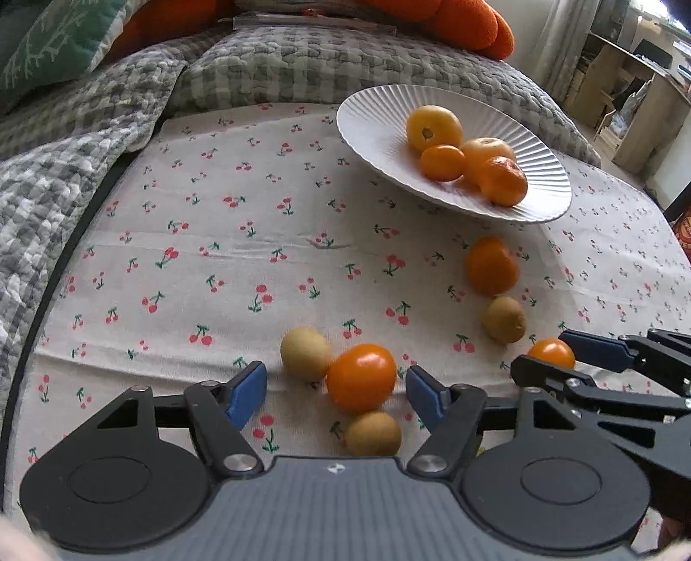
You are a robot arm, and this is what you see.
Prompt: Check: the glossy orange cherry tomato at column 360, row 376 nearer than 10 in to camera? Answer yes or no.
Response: Yes.

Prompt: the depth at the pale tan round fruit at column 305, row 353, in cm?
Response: Looks like 14.9 cm.

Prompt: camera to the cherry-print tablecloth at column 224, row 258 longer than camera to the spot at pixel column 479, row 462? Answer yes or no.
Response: Yes.

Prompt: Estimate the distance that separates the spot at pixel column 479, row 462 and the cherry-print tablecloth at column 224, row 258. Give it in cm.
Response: They're about 18.5 cm apart.

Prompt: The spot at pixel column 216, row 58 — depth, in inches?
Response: It's 10.9 in away.

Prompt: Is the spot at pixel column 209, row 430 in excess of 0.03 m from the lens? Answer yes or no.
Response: Yes.

